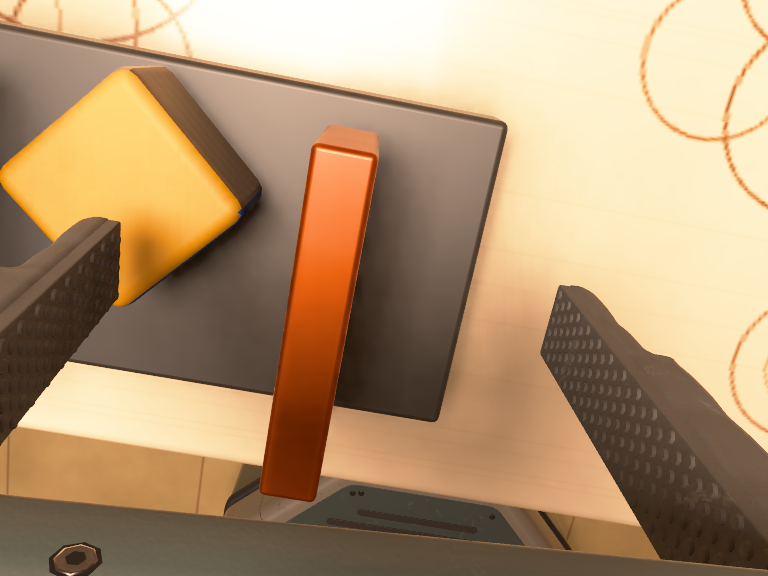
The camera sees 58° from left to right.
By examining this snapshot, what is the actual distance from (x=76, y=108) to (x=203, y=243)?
0.056 metres

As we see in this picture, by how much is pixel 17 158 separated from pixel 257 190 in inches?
3.05

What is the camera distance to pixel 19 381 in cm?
13.9

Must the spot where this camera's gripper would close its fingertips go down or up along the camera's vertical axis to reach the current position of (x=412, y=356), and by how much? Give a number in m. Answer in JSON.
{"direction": "down", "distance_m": 0.028}

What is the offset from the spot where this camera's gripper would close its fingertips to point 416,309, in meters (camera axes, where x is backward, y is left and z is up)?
(-0.075, -0.026, -0.008)

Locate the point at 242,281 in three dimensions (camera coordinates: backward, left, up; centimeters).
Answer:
(-27.9, 5.7, 0.3)

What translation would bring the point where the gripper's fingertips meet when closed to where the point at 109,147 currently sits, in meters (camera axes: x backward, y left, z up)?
(-0.010, 0.073, 0.045)

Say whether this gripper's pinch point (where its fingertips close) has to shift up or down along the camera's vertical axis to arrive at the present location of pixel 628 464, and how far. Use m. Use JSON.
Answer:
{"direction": "down", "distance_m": 0.038}

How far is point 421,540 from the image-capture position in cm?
7.8

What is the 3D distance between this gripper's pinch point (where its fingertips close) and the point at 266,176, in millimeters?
79

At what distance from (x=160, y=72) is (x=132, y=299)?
0.078 metres

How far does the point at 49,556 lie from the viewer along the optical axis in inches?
2.63

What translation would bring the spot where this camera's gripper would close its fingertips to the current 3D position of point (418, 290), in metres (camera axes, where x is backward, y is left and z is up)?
(-0.072, -0.027, 0.000)

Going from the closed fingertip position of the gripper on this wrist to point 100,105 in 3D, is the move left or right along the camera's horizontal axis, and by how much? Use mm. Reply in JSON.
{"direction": "left", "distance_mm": 75}

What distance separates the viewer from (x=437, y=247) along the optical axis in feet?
0.901

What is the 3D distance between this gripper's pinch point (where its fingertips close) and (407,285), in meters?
0.075

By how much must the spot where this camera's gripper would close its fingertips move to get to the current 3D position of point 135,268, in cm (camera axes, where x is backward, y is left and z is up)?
(-2.2, 7.0, 0.7)

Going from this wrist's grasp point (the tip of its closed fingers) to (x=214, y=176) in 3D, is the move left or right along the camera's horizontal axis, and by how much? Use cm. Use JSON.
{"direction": "left", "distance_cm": 4.2}

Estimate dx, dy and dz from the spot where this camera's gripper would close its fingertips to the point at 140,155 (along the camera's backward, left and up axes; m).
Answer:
(-0.010, 0.064, 0.042)

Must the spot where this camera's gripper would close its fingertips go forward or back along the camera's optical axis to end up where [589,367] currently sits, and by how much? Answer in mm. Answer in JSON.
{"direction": "back", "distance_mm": 28}
